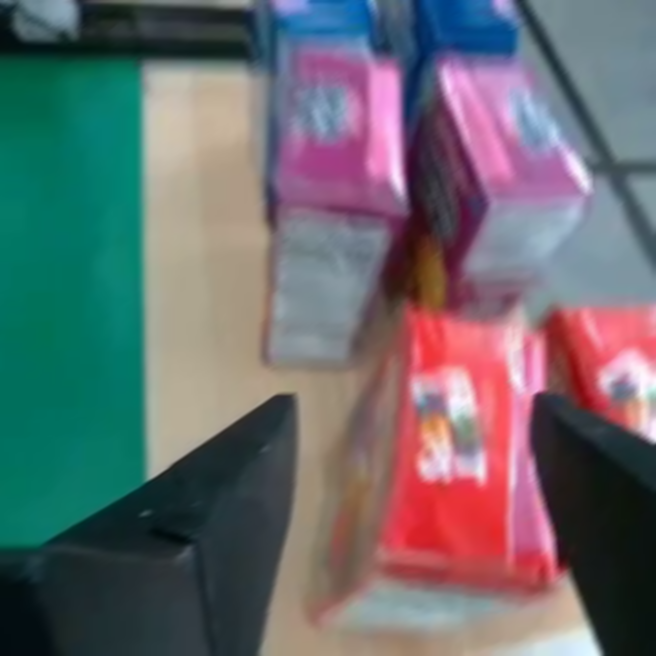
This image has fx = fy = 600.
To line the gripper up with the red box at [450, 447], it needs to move 1 centimetre right.
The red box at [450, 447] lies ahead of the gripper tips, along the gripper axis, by 3 centimetres.
